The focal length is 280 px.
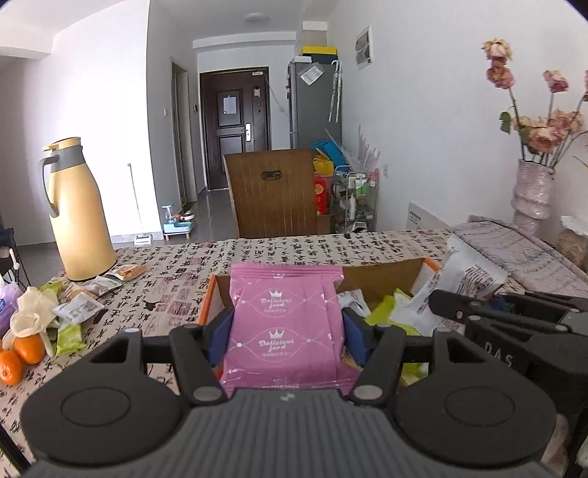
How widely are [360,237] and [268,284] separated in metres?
0.543

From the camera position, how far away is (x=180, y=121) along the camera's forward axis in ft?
11.303

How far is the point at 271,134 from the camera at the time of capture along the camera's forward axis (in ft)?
14.429

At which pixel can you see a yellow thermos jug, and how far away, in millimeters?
(79,213), 455 millimeters

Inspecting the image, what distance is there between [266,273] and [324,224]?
1843mm

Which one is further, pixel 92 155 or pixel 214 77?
pixel 214 77

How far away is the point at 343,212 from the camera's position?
215.6 cm

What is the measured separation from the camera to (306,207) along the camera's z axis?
1235 millimetres

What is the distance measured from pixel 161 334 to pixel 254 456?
0.377 meters

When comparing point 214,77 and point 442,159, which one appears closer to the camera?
point 442,159

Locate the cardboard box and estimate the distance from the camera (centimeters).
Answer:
(382, 278), 40.5 centimeters

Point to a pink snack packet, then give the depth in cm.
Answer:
[285,324], 13.6 cm

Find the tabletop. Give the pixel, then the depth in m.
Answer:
[176, 279], 0.502 m

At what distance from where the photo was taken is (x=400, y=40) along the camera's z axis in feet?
4.130

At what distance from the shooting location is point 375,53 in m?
1.661

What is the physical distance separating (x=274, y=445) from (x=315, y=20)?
13.464 feet

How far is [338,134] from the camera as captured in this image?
9.455 ft

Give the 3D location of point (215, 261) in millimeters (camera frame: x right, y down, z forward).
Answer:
(-157, 33, 571)

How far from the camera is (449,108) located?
1.016m

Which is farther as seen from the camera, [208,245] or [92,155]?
[92,155]

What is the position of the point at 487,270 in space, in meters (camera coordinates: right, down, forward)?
(0.137, 0.017, 0.154)
